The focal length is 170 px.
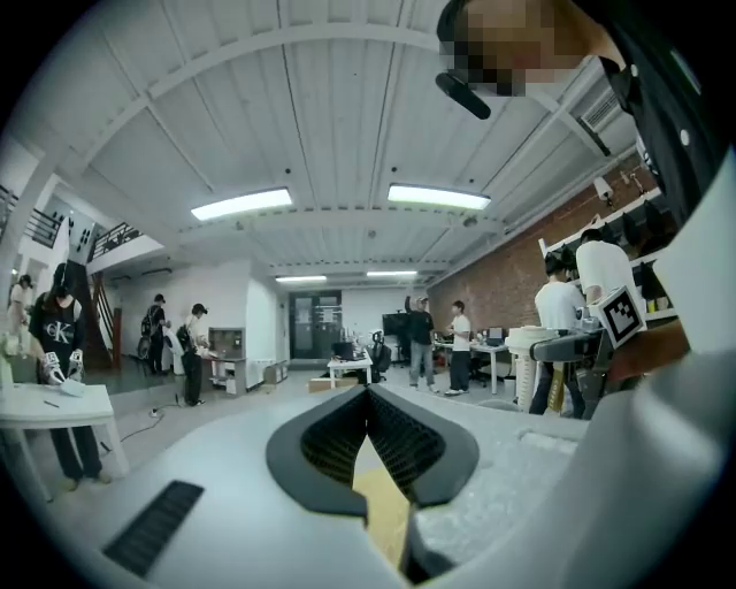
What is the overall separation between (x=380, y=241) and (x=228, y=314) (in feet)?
11.410

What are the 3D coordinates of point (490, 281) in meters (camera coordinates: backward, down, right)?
(-3.211, -0.302, 2.600)

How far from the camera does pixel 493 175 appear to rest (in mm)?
1639

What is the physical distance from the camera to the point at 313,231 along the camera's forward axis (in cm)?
286.7

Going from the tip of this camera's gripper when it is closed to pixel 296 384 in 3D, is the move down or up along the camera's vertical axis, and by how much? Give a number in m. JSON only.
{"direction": "down", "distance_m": 2.005}

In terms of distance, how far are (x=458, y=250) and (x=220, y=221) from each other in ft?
15.784

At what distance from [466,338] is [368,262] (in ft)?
9.347

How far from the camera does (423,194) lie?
64.29 inches

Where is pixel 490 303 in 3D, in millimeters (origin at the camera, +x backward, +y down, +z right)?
(-3234, 160, 2615)

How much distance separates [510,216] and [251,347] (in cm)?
563.0

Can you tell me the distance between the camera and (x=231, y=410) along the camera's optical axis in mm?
2001

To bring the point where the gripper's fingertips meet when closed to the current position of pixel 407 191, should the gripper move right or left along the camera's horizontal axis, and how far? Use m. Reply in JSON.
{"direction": "right", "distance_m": 0.406}

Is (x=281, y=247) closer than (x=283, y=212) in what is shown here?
No

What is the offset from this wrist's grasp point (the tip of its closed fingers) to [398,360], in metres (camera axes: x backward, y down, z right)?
(-5.442, 2.122, 1.043)

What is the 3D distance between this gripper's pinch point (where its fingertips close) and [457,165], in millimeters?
2369

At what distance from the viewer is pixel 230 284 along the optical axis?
316.8cm

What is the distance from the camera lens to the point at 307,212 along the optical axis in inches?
91.23

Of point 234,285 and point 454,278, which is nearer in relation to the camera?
point 234,285

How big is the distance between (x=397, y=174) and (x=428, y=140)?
528 millimetres

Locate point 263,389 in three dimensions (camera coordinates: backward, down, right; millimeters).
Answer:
(-3107, 1990, -2179)

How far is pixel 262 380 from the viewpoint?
3.469m

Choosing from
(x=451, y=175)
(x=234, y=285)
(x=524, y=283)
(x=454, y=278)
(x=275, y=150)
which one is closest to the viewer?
(x=275, y=150)

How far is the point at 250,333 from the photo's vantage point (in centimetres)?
319.9

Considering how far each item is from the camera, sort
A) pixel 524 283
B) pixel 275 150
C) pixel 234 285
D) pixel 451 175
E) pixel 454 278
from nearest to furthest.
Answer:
1. pixel 275 150
2. pixel 451 175
3. pixel 524 283
4. pixel 234 285
5. pixel 454 278

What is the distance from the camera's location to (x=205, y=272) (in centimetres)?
311.2

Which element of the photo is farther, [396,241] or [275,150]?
[396,241]

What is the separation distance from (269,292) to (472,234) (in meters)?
4.925
